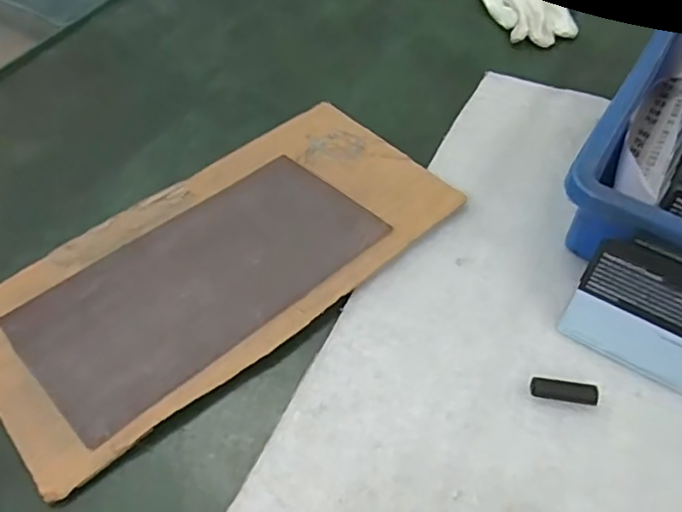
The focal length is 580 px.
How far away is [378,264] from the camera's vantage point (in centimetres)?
34.4

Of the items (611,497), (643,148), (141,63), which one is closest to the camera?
(611,497)

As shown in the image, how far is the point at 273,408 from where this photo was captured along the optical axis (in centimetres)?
29.5

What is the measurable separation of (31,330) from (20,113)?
18.1 centimetres

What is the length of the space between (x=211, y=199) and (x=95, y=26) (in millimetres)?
227

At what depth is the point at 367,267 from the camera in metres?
0.34

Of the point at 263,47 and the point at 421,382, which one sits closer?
the point at 421,382

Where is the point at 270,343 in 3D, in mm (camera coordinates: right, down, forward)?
(-38, 47, 312)

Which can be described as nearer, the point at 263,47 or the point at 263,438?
the point at 263,438

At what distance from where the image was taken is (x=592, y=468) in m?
0.28

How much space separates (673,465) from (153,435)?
244 mm

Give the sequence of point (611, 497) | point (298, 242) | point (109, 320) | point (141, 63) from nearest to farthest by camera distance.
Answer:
point (611, 497) → point (109, 320) → point (298, 242) → point (141, 63)

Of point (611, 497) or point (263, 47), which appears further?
point (263, 47)

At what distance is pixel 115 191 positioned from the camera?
0.38 metres

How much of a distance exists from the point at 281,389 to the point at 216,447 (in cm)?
4.2

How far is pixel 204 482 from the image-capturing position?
10.78 inches

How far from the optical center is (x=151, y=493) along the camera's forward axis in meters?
0.27

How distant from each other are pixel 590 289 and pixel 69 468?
0.27m

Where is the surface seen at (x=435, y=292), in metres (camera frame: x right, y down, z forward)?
(0.053, 0.020, 0.335)

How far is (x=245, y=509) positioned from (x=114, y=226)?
0.613 ft

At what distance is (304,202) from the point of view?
1.212 ft

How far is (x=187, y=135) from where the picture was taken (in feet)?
1.37

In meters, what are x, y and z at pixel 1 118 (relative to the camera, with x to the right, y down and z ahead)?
(-0.242, -0.098, 0.401)
